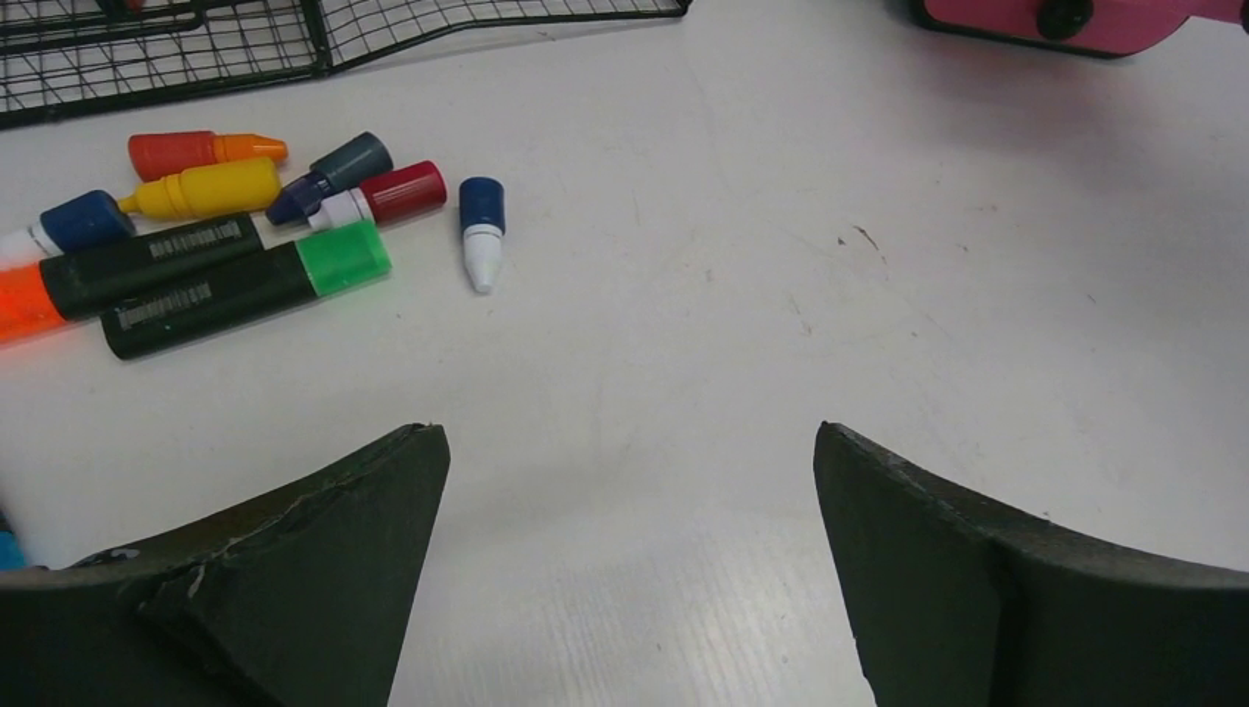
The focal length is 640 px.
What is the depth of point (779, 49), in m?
0.402
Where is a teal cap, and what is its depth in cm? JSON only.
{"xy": [345, 257], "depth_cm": 26.4}
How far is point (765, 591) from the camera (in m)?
0.239
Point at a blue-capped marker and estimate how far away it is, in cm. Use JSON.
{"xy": [483, 224], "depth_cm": 28.3}
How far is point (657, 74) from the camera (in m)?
0.372
